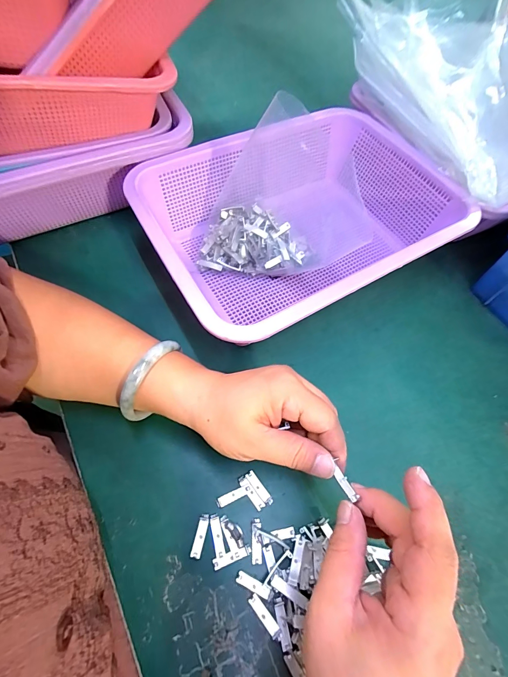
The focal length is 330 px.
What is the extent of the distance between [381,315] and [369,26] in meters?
0.358

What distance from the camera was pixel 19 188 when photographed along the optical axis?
293 millimetres

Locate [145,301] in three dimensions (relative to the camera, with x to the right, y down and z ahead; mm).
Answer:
(-116, -39, 349)

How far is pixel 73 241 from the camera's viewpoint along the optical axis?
1.231ft

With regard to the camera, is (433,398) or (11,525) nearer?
(11,525)

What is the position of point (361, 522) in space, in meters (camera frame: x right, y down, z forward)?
(0.062, 0.106, 0.188)

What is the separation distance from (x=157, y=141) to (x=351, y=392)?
1.045ft

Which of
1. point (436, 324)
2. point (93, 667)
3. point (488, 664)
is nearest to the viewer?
point (93, 667)

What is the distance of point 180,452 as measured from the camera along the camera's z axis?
0.892 ft

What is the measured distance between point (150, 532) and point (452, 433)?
27.2cm

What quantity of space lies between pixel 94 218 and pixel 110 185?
0.055 meters

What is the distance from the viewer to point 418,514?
0.529ft

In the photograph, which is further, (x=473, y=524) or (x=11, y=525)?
(x=473, y=524)

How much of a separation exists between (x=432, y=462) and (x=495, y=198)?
27.6 cm

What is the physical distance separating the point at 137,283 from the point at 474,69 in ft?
1.618

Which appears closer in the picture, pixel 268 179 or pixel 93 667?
pixel 93 667

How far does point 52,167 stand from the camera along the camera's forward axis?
0.300m

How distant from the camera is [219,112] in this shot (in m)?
0.539

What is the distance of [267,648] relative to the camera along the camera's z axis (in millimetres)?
220

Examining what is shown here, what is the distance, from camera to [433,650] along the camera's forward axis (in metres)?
0.136

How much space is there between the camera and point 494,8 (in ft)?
1.227

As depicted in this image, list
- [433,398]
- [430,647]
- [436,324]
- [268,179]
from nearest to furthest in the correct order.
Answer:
[430,647]
[433,398]
[436,324]
[268,179]

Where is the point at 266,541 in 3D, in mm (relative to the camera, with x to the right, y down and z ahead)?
(10, 153, 246)
